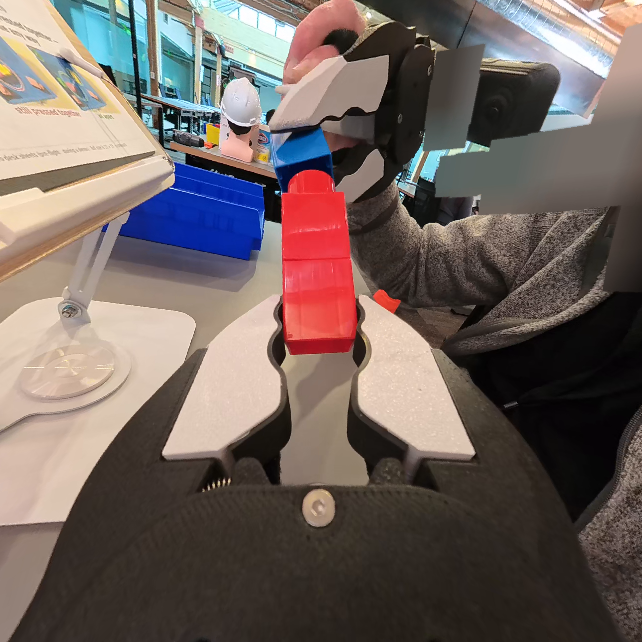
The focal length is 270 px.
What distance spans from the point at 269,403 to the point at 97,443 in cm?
21.3

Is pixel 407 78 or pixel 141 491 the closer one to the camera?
pixel 141 491

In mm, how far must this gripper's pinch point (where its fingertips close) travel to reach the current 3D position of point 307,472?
167

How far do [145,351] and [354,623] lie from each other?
1.012ft

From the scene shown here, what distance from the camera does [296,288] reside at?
11.6 cm

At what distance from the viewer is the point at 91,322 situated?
29.2cm

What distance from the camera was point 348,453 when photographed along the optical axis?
0.256m

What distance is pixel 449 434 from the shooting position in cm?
6.5

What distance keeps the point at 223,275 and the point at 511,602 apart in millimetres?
473

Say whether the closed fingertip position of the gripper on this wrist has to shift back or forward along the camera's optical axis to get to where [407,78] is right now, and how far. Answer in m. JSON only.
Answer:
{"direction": "forward", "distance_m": 0.039}

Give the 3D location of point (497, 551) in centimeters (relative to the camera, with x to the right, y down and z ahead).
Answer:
(2.9, 3.7, 4.4)

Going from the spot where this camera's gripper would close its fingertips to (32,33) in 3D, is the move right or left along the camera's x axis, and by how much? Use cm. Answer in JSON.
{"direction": "left", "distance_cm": 19.5}

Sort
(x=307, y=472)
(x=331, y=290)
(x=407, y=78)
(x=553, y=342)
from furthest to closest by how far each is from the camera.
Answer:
(x=553, y=342)
(x=307, y=472)
(x=407, y=78)
(x=331, y=290)

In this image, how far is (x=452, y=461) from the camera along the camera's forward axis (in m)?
0.061

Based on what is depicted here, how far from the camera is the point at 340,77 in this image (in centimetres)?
14.9

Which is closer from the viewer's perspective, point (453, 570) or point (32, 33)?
point (453, 570)

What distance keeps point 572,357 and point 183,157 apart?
4188 millimetres

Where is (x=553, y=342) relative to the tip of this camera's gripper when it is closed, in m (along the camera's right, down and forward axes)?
(0.281, 0.036, 0.184)

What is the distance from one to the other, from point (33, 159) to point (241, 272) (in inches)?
13.44

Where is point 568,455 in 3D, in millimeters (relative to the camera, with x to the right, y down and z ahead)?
(251, 136, 273)

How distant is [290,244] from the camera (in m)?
0.123

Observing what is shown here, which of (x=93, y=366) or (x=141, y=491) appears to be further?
(x=93, y=366)

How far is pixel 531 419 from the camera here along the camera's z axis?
12.32 inches

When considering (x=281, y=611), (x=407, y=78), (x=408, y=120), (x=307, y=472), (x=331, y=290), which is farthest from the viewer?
(x=307, y=472)

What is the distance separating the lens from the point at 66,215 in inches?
4.64

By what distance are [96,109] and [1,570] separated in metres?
0.306

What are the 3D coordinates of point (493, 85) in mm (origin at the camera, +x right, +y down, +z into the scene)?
(111, -152, 173)
